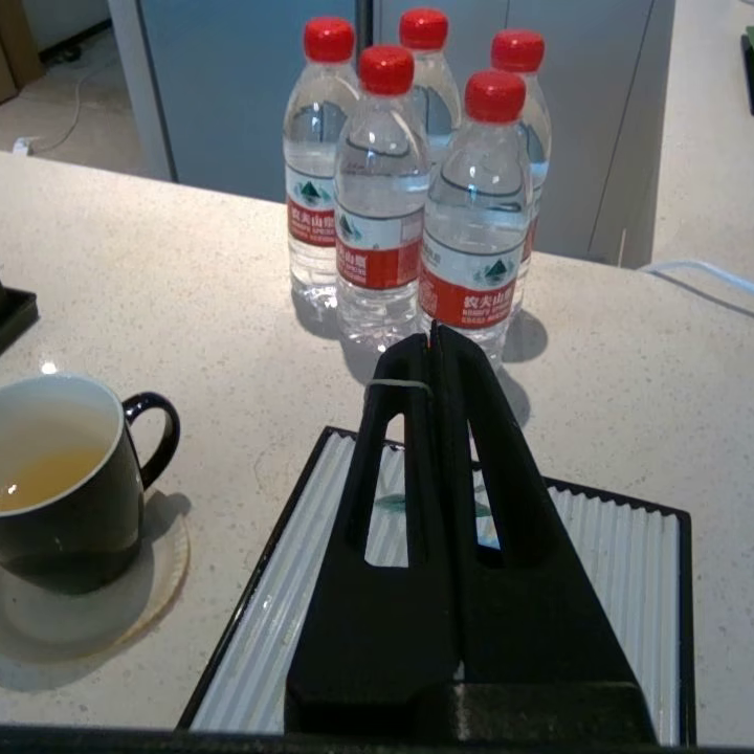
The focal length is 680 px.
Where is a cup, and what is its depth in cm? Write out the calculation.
Position in the image: (44, 430)
Endpoints: (9, 570), (79, 376)
Size in pixels = √((79 − 9)² + (570 − 376)²) = 206 px
Actual size ≈ 10.1 cm
Distance = focal length × actual size ÷ size in pixels = 680 × 10.1 ÷ 206 = 33.3 cm
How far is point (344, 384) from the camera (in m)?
0.481
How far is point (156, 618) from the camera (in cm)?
35.9
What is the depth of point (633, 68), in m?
1.449
